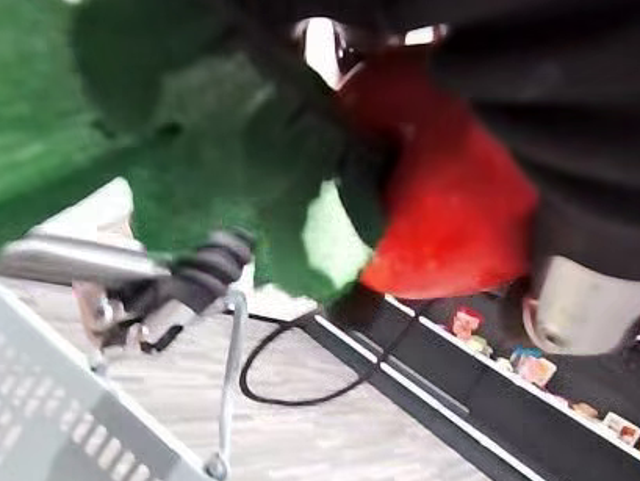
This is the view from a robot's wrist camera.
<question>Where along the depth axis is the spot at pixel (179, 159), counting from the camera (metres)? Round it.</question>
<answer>About 0.13 metres.</answer>
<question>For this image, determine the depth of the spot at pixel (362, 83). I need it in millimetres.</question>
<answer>About 161 millimetres.</answer>
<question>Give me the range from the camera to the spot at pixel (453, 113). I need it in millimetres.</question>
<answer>That's 146 millimetres.</answer>
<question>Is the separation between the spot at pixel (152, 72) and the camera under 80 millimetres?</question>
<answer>No</answer>
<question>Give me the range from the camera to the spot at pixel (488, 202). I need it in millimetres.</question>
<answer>It's about 148 millimetres away.</answer>
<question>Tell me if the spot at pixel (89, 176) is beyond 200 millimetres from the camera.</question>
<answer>No</answer>
